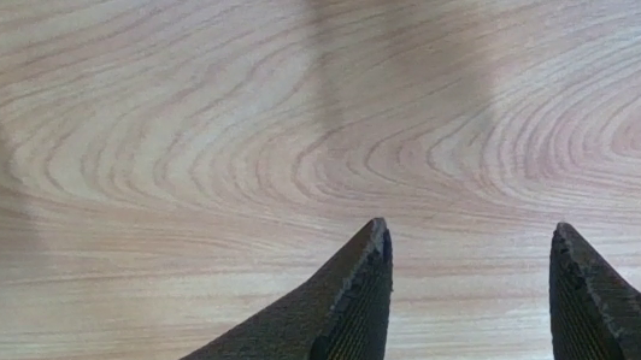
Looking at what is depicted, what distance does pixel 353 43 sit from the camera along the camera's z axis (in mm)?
158

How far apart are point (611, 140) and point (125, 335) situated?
132 millimetres

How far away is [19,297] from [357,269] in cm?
12.0

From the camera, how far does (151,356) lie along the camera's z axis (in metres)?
0.221

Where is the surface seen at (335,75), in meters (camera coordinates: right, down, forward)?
(0.004, -0.022, 0.162)

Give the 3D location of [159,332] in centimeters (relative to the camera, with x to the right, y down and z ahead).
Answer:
(-4.0, 3.9, 21.4)

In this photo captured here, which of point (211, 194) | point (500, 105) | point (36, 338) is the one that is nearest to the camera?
point (500, 105)

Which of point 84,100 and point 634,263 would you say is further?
point 634,263

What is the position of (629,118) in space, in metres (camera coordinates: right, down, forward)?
(0.068, -0.013, 0.164)

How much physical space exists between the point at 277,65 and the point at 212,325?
0.265ft

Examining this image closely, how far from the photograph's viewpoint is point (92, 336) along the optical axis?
0.710ft

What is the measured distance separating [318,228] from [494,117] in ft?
0.166

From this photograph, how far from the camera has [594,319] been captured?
0.306 ft

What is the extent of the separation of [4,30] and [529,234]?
0.121m

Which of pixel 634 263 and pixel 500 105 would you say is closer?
pixel 500 105

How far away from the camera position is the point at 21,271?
0.202 m

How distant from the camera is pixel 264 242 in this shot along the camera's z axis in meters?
0.193

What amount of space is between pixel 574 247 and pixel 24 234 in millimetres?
128

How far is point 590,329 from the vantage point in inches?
3.66

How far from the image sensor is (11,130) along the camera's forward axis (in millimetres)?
176

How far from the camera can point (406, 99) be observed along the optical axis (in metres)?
0.165

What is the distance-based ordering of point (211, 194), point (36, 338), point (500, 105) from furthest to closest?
point (36, 338), point (211, 194), point (500, 105)
